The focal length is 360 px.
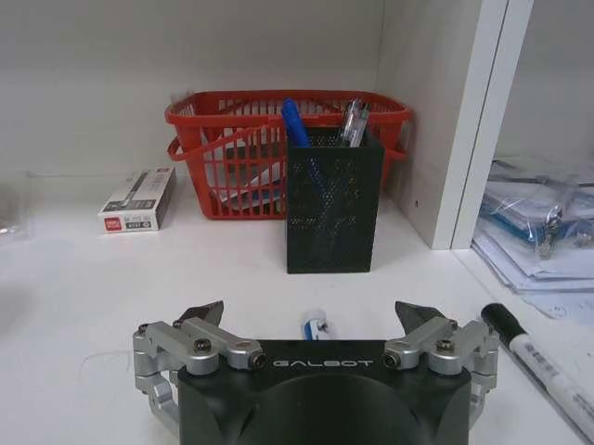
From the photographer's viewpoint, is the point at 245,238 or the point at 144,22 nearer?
the point at 245,238

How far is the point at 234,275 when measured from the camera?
30.7cm

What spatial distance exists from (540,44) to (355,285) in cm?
45.4

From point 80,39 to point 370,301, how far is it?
46.9 centimetres

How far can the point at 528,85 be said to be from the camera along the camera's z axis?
1.686ft

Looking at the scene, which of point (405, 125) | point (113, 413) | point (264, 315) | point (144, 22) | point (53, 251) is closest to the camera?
point (113, 413)

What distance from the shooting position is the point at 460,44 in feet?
0.924

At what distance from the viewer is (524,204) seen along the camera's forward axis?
333 mm

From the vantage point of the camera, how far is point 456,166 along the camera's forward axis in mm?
308

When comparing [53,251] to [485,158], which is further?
[53,251]

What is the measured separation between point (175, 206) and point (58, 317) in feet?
0.643

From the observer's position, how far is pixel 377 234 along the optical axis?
371mm

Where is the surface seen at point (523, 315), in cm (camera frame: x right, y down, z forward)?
(16.8, 6.6, 26.2)

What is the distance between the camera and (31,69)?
1.514 ft

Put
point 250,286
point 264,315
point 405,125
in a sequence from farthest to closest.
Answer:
point 405,125 → point 250,286 → point 264,315

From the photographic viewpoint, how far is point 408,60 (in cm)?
38.6

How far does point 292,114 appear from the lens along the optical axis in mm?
309

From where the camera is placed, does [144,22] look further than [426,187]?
Yes

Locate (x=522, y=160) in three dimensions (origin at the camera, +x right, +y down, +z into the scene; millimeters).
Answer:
(340, -96, 534)

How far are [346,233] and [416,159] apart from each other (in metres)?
0.136

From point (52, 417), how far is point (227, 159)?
0.242 m

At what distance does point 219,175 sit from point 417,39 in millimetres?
242

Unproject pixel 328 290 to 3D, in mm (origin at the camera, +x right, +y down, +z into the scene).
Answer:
(28, 52, 290)
